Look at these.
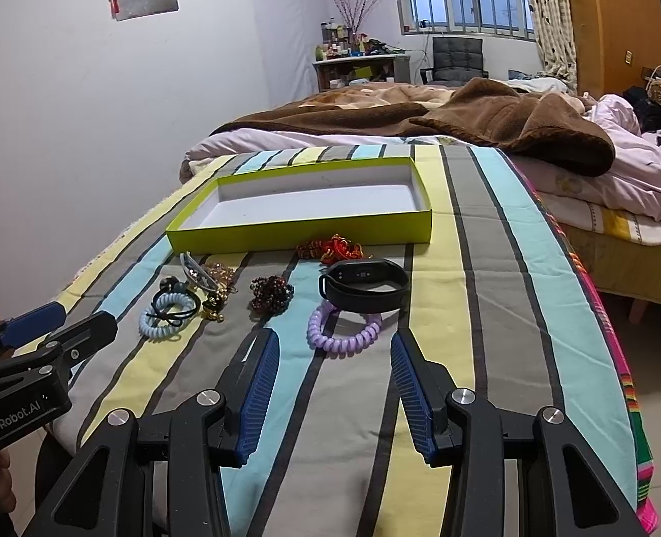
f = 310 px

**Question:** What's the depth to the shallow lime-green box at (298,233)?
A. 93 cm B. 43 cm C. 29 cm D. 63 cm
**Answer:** C.

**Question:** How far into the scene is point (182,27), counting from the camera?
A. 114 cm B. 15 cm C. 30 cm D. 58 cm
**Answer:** A.

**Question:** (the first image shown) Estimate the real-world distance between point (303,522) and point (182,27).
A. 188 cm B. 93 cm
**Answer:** A.

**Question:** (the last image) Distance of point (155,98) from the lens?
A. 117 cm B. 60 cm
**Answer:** A.

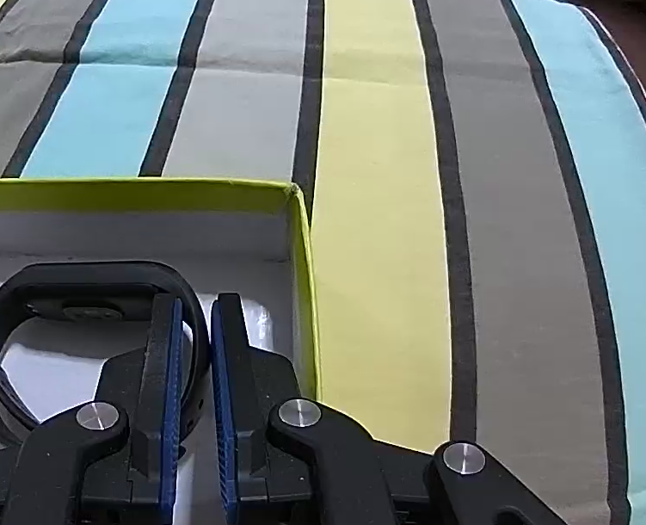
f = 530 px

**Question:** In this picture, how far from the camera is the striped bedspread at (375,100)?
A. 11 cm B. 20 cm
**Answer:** B.

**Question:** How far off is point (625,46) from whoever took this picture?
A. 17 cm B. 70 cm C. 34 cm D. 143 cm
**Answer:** C.

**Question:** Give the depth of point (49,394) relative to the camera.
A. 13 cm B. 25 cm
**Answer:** A.

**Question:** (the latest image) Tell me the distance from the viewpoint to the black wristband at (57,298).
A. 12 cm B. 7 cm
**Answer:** A.

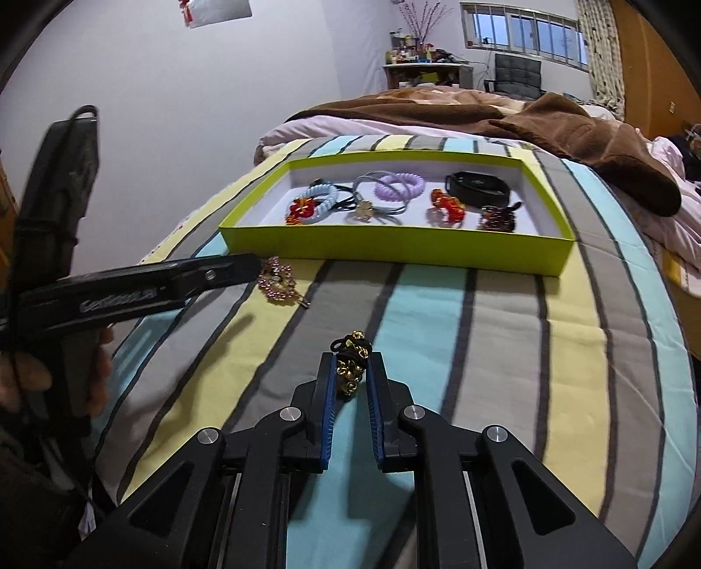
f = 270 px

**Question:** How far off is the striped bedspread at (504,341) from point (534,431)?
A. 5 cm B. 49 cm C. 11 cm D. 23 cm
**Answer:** A.

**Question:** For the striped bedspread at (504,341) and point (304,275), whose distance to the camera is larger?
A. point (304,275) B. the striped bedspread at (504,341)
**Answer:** A.

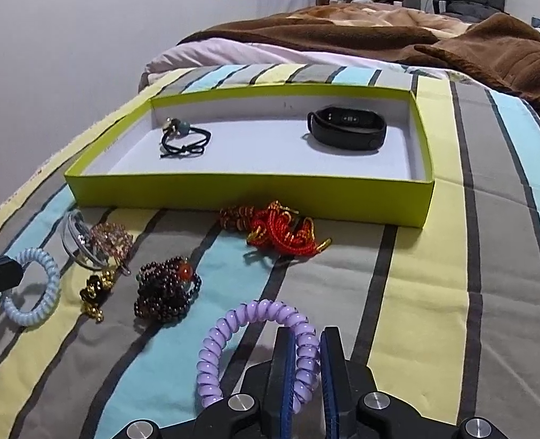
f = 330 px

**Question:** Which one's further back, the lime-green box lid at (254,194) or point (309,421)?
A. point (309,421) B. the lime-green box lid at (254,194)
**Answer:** B.

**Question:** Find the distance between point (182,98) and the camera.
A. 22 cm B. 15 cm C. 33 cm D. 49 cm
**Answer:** C.

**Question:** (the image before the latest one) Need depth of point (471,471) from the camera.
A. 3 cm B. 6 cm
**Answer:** B.

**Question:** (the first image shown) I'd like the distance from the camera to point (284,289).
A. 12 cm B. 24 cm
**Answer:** B.

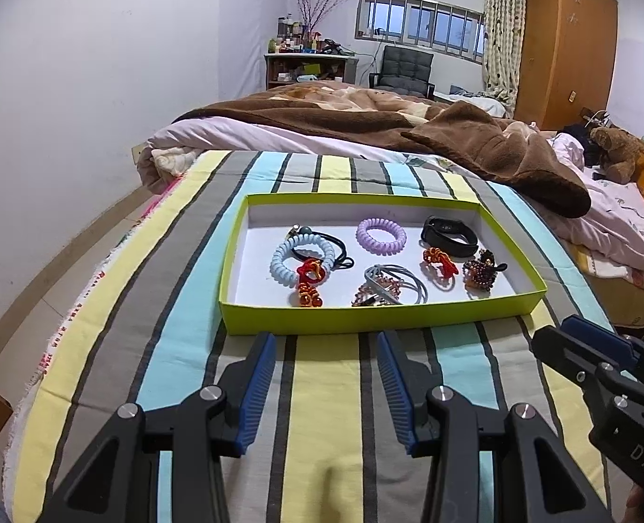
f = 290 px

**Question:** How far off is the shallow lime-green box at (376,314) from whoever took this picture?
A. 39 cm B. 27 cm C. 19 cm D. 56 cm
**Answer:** C.

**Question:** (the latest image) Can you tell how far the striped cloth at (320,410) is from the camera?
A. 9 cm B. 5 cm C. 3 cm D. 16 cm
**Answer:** D.

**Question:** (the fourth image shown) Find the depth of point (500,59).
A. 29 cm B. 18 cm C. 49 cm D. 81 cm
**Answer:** C.

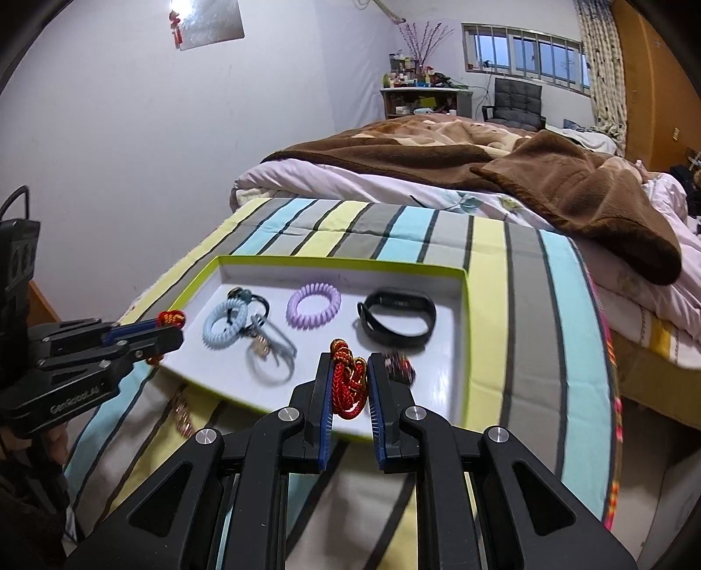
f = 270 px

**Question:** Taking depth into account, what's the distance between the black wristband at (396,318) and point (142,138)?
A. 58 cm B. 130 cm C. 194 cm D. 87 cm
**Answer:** B.

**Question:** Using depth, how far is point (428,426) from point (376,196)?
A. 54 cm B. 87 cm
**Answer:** A.

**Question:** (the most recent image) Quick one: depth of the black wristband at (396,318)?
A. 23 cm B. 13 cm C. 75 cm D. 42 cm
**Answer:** A.

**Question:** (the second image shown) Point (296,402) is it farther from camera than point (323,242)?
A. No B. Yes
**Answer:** A.

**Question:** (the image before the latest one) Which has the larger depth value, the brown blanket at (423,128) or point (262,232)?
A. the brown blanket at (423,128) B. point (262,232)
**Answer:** A.

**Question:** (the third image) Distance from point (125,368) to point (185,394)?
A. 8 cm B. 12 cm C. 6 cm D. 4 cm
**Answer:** A.

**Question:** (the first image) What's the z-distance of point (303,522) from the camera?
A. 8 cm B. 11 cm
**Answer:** B.

